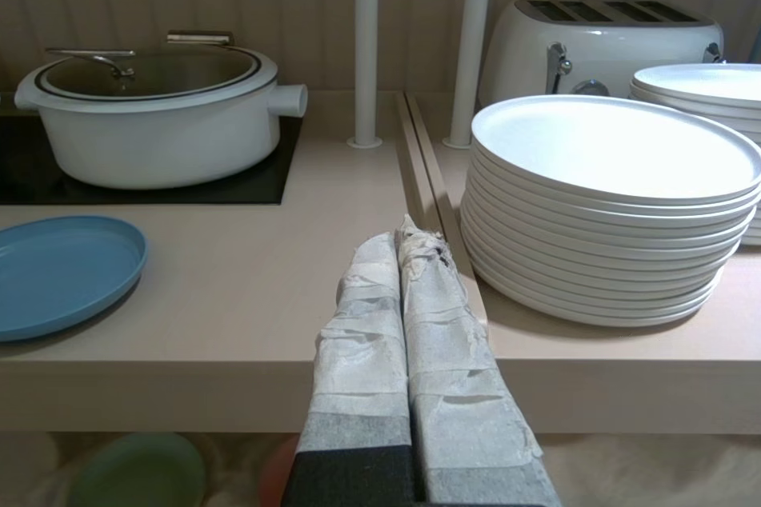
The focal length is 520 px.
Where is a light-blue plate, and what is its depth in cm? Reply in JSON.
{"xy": [38, 276], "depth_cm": 48.6}
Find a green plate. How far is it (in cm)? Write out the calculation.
Location: (138, 488)
Endpoints: (71, 485), (205, 485)
Span in pixels = 205 - 71 = 134 px
Actual span ≈ 19.4 cm
Depth = focal length × actual span / span in pixels = 520 × 19.4 / 134 = 75.3 cm
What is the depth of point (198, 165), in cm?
63.1
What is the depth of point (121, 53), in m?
0.77
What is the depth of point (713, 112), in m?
0.48
